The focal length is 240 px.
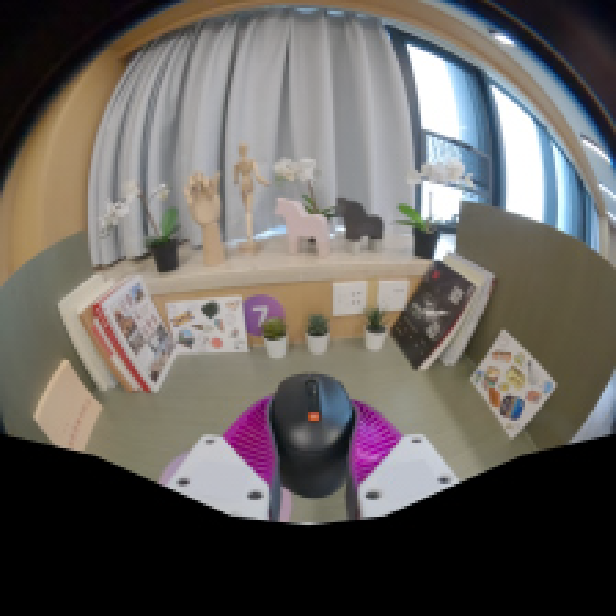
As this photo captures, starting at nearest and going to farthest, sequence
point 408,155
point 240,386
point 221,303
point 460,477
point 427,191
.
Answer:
1. point 460,477
2. point 240,386
3. point 221,303
4. point 408,155
5. point 427,191

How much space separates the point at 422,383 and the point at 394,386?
0.069 m

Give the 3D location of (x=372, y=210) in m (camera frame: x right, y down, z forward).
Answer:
(0.244, -0.369, 0.845)

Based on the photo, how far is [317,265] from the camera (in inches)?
22.35

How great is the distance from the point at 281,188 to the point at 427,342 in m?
0.737

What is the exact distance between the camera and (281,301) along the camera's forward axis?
0.590 meters

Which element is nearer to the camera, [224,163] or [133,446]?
[133,446]

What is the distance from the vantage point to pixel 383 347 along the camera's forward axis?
615 mm

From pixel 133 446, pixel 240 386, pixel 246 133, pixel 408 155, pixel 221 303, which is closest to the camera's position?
pixel 133 446

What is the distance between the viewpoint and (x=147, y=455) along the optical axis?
30.8cm

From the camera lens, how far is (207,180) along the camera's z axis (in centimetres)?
48.5

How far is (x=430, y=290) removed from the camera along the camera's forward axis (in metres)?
0.564

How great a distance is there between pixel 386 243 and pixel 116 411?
93.5 cm

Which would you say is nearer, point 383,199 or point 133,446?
point 133,446

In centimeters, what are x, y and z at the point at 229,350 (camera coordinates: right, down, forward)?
(-21.0, 11.5, 61.1)

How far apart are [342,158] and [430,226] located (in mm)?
442

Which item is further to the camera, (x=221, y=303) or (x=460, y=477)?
(x=221, y=303)

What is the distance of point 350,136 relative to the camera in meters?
0.748

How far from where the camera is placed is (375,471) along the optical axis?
0.075 m

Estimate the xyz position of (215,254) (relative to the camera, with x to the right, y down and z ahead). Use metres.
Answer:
(-0.238, -0.136, 0.577)

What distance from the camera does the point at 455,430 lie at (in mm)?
358

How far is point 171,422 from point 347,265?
1.760 feet

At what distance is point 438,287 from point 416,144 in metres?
0.809
